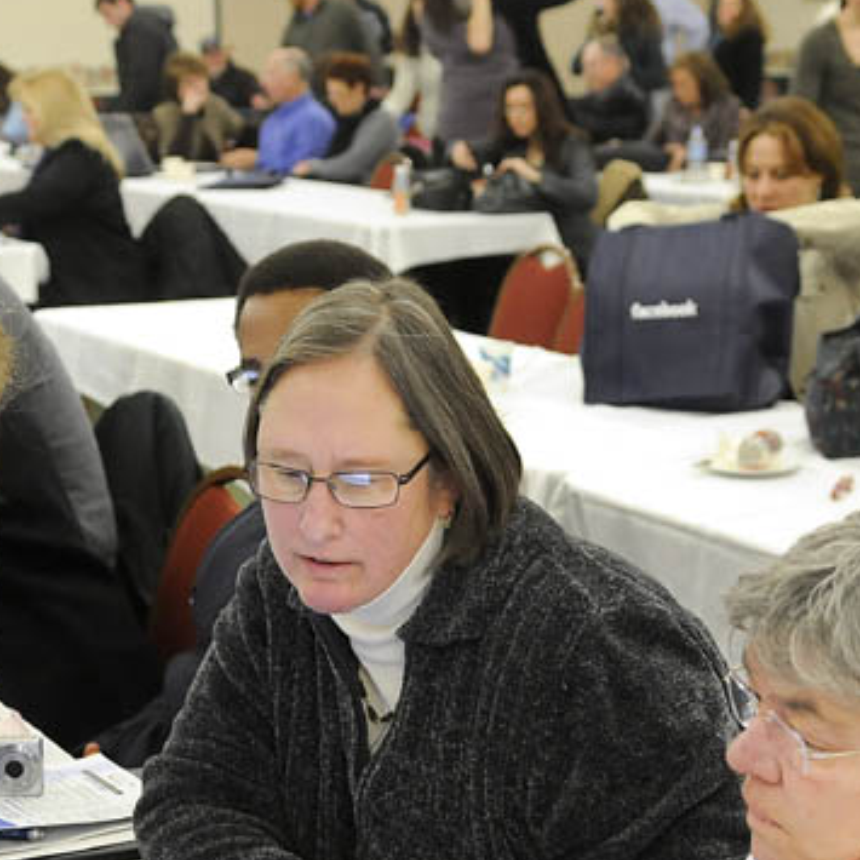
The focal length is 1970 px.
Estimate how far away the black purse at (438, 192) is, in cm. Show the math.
Endpoints: (412, 192), (473, 192)
Real size ≈ 21.8 cm
Apparent size = 473 - 412 = 61 px
Depth = focal length * real size / apparent size = 1970 * 21.8 / 61 = 704.0 cm
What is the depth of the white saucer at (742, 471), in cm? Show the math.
Endpoints: (697, 467), (800, 467)
Real size ≈ 17.4 cm
Apparent size = 800 - 697 = 103 px
Depth = focal length * real size / apparent size = 1970 * 17.4 / 103 = 332.8 cm
